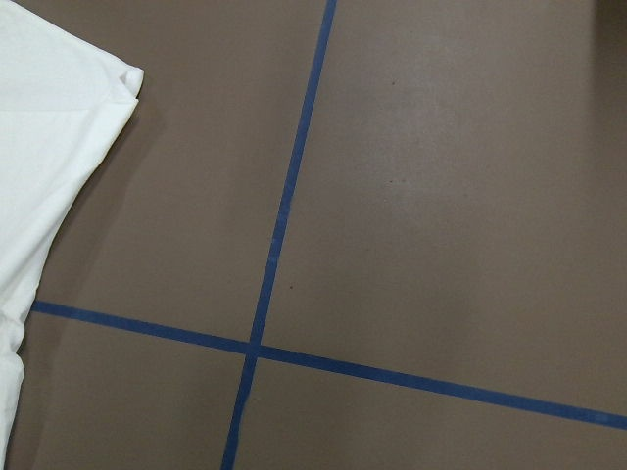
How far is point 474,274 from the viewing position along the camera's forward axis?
383 millimetres

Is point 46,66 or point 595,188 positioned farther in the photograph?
point 46,66

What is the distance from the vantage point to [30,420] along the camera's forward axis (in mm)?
374

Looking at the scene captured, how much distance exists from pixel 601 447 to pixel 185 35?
0.52 m

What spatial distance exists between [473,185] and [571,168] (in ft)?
0.29

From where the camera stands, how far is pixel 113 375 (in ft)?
1.25

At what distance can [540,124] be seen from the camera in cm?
41.2

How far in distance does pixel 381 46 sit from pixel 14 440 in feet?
1.56

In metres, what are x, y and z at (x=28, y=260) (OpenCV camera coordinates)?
(-0.253, 0.024, 0.400)

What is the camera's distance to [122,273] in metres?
0.40

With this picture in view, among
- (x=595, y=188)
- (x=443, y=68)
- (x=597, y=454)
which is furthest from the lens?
(x=443, y=68)

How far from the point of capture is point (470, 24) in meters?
0.44

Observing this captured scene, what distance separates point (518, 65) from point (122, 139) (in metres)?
0.38

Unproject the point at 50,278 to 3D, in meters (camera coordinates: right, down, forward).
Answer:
(-0.236, 0.040, 0.403)

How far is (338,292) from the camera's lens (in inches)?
15.20

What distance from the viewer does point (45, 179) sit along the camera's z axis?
0.42 metres

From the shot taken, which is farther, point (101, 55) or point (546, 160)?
point (101, 55)

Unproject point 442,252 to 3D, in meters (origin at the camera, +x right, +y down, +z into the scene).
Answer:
(0.110, 0.016, 0.389)

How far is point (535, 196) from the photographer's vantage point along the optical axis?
1.300 feet

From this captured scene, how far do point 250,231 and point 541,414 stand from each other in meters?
0.28

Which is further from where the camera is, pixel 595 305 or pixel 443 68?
pixel 443 68

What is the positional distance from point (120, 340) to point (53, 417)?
0.08m

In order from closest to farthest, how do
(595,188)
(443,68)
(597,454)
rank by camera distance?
1. (597,454)
2. (595,188)
3. (443,68)
